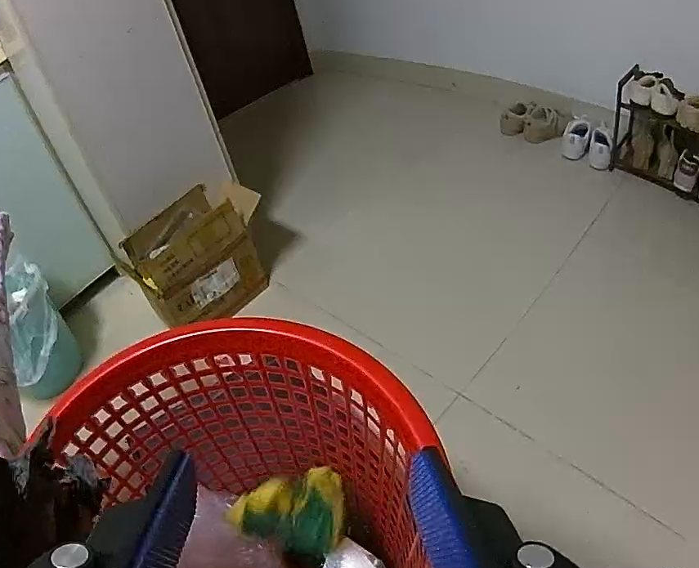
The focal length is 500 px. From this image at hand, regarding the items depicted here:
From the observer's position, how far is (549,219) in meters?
1.275

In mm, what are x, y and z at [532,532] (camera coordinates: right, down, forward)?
(318, 406, 732)

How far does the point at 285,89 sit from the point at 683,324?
1.911 metres

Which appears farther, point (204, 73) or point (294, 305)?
point (204, 73)

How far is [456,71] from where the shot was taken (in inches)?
73.65

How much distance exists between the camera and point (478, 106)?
1.794 metres

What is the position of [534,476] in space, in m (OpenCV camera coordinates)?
(0.334, 0.329, 0.803)

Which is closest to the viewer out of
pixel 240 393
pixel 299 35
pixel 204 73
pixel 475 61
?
pixel 240 393

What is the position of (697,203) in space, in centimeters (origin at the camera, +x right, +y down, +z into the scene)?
(104.5, -26.7, 123.3)

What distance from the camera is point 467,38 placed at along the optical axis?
1.738m

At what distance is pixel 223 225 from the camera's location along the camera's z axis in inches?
42.85

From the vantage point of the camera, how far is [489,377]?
0.967 meters

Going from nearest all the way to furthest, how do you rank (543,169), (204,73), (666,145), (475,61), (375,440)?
(375,440) → (666,145) → (543,169) → (475,61) → (204,73)

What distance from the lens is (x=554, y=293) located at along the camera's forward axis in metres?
1.091

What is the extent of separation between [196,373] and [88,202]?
112.9 centimetres

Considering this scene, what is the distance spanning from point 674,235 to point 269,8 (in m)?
1.874

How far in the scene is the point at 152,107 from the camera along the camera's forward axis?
1002mm

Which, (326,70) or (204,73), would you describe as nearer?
(204,73)

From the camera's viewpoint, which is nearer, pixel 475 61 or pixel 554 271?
pixel 554 271

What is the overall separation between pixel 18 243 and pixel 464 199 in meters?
1.223

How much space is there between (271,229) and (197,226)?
0.397 m

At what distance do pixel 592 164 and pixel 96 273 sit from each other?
153.7 cm

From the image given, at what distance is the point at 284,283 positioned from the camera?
1.258 metres
